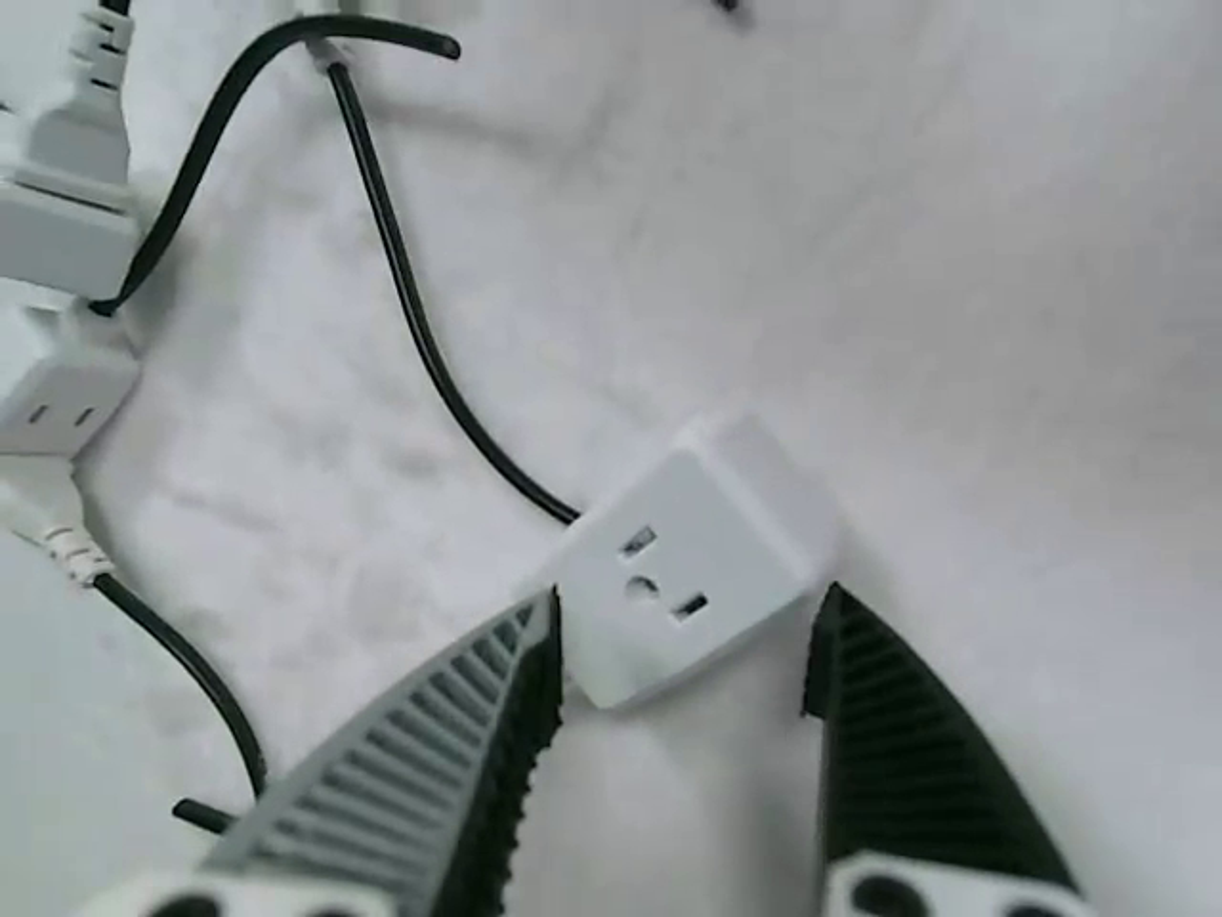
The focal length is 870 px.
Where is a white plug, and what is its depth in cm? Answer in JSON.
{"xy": [669, 574], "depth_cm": 13.0}
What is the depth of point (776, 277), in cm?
13.5
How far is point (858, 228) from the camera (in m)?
0.129
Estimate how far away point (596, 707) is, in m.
0.152
